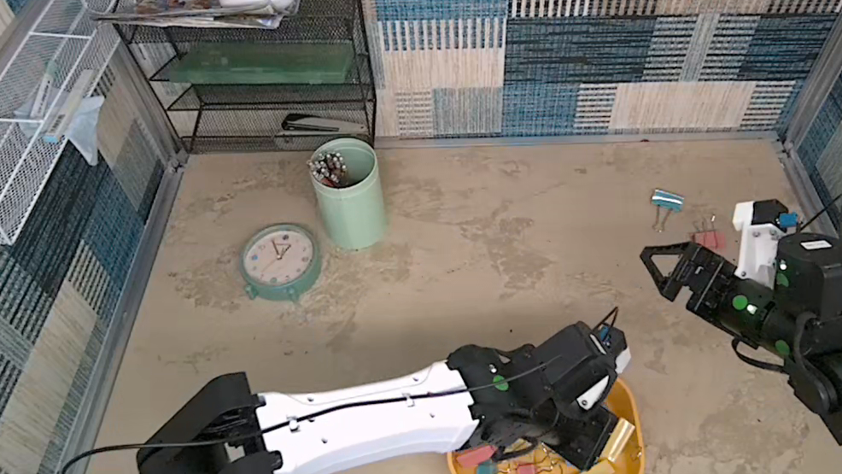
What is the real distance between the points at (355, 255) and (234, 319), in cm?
21.3
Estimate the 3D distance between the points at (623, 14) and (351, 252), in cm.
59.8
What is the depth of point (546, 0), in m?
1.048
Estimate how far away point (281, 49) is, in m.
1.088
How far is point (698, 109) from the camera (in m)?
1.233
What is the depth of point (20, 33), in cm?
82.5
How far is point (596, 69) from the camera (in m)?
1.160
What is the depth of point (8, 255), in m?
0.817
